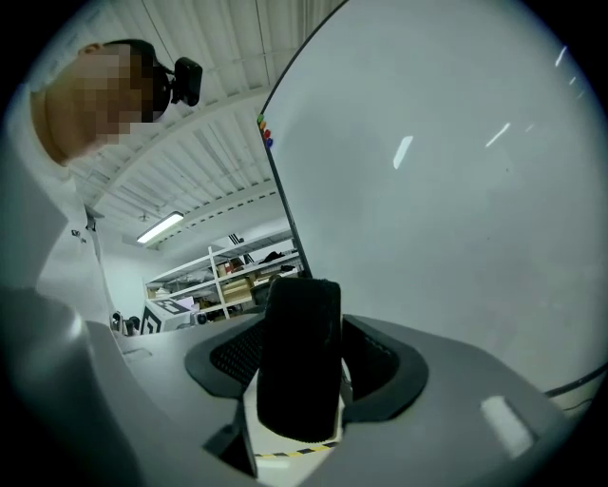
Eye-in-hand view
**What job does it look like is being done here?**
Probably wiping a whiteboard

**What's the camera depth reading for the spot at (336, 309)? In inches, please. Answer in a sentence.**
Its depth is about 3.9 inches.

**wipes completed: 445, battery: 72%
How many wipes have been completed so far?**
445 wipes

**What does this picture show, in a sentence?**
A fisheye view shows a gripper holding a dark block-like object near a big whiteboard, with a person and storage shelves in the background.

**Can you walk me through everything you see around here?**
A gripper holds a dark, block-shaped object in front of a large whiteboard with a few colorful magnets along its edge. A person wearing a dark cap or headgear is at the upper left, with their face pixelated. Behind them are cluttered white shelves under a ribbed white ceiling with a bright light.

